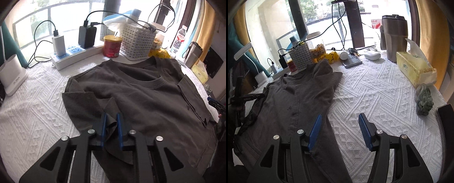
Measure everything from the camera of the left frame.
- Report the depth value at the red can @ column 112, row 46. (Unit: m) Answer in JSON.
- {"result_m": 0.228}
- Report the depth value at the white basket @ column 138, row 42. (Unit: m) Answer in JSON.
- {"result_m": 0.213}
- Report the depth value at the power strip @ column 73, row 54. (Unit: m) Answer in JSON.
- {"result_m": 0.201}
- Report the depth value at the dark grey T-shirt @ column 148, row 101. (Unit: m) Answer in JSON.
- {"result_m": 0.162}
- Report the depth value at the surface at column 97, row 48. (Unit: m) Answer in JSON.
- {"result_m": 0.247}
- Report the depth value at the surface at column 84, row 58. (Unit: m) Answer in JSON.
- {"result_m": 0.235}
